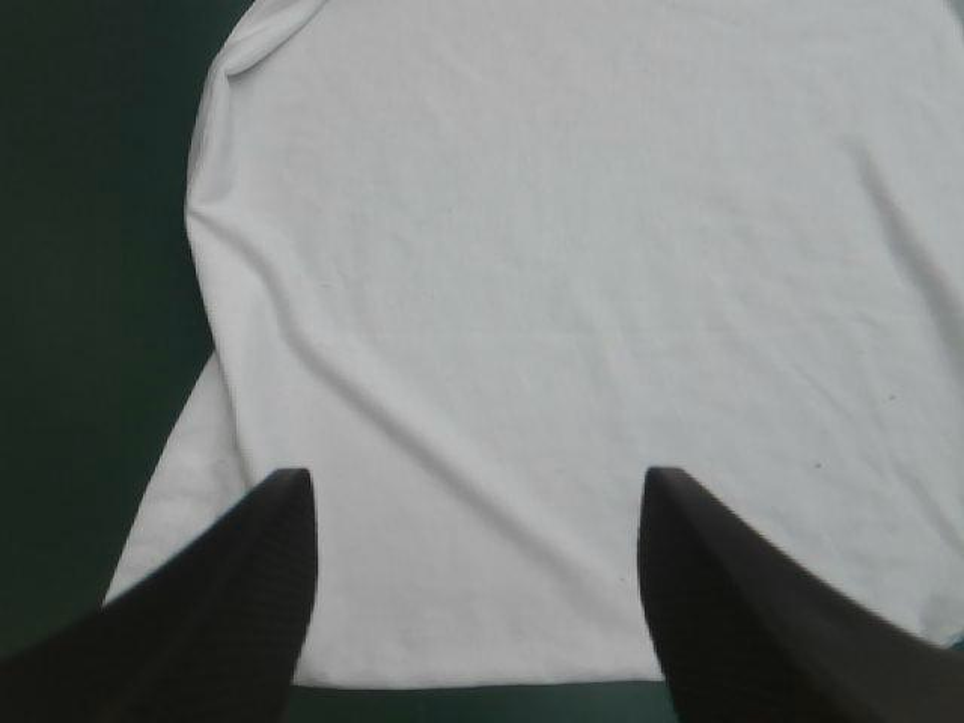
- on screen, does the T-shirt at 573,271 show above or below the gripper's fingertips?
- The T-shirt at 573,271 appears above the gripper's fingertips in the picture.
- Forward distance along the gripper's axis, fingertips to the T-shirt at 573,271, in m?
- Around 0.26 m forward.
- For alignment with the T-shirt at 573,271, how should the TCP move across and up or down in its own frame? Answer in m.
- It's 0.05 m right and 0.04 m down in the gripper's frame.
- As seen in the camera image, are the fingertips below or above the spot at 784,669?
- In the camera image, the fingertips are above the spot at 784,669.
